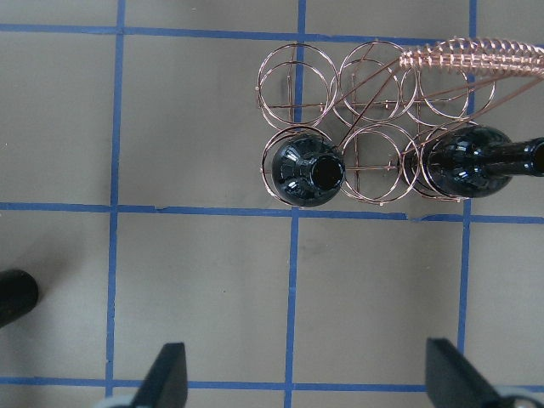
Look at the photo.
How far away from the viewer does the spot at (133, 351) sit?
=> 53.3 centimeters.
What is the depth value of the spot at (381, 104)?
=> 53.4 centimeters.
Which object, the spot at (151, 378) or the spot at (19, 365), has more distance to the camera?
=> The spot at (19, 365).
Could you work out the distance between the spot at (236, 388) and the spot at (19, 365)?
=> 29.7 centimeters.
